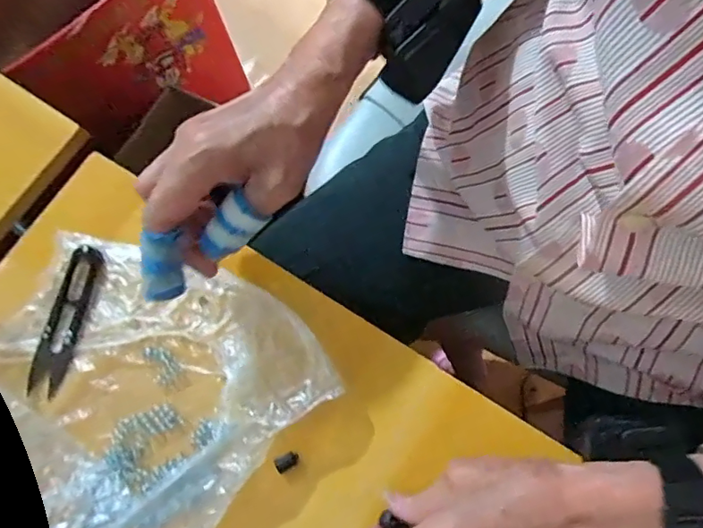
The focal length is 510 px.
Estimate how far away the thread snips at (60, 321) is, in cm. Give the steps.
Edge pixels: (86, 244), (34, 391)
True size ≈ 10.5 cm
Size in the image = √((86 − 34)² + (391 − 244)²) = 156 px
Distance = focal length × true size / size in the image = 510 × 10.5 / 156 = 34.3 cm
